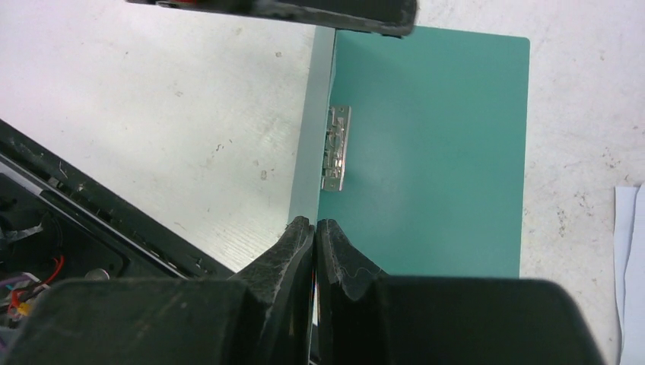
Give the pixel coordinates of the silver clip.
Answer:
(337, 148)

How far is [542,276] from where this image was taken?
13.74 inches

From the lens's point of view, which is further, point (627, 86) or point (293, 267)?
point (627, 86)

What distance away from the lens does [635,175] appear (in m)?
0.357

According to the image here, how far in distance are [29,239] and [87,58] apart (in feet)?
0.729

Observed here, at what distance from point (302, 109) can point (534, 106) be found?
0.263 meters

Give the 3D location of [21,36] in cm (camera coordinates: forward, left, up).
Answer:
(40.8, 37.3, 18.2)

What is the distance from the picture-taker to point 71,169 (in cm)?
38.8

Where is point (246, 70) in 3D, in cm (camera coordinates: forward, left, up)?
(38.9, 8.7, 13.2)

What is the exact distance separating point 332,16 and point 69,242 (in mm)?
410

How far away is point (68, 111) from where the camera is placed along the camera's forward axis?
1.293 feet

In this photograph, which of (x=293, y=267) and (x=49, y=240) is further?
(x=49, y=240)

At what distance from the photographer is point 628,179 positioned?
35.6cm

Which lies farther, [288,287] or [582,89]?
[582,89]

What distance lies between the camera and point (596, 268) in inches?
13.66

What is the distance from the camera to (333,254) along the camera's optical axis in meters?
0.096

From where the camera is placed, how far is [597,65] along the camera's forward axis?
37.2 cm

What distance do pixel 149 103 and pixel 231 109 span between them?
10.1 centimetres
